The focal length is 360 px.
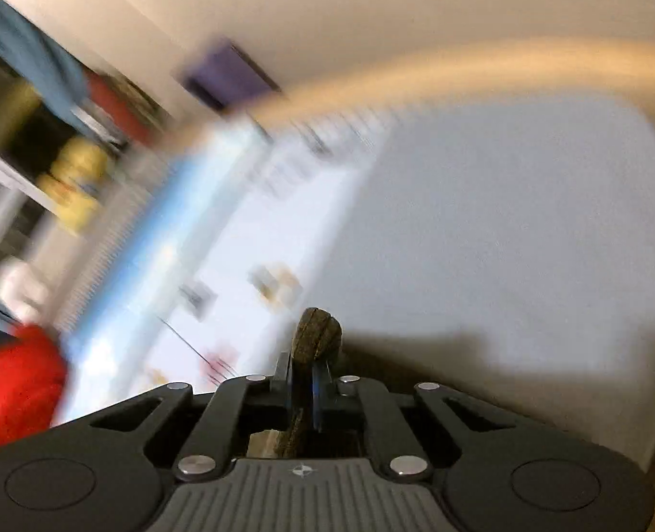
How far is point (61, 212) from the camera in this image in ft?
3.855

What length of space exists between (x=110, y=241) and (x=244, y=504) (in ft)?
4.674

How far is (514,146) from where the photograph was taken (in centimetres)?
32.4

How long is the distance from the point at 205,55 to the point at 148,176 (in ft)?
1.723

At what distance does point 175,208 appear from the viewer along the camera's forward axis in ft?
3.033

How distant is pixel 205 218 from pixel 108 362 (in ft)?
1.288

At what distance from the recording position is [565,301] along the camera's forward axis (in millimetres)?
223

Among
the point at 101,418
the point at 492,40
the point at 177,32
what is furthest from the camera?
the point at 177,32

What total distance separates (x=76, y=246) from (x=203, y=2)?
100.0cm

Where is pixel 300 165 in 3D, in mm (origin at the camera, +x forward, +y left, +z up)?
(582, 43, 168)

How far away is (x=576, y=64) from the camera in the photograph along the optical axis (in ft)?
0.911

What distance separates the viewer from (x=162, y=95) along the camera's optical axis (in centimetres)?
120.2

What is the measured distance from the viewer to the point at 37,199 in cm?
159.6

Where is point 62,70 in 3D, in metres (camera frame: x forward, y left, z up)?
(1.273, 1.342, 1.036)

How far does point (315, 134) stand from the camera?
606 mm

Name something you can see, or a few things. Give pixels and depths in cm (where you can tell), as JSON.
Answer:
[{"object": "pants", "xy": [315, 335]}, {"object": "wall", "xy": [355, 17], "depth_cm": 79.6}]

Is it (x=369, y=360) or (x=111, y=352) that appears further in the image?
(x=111, y=352)

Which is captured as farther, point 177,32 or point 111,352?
point 177,32
